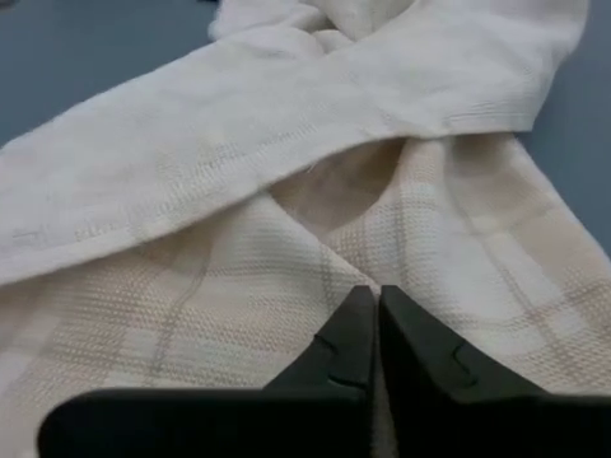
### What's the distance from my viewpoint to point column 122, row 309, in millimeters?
111

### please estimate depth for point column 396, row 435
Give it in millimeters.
83

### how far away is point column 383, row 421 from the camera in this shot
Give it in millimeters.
86

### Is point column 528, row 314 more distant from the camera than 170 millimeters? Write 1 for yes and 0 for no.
0

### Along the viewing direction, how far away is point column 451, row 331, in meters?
0.076

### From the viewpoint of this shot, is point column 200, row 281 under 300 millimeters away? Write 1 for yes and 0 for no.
1

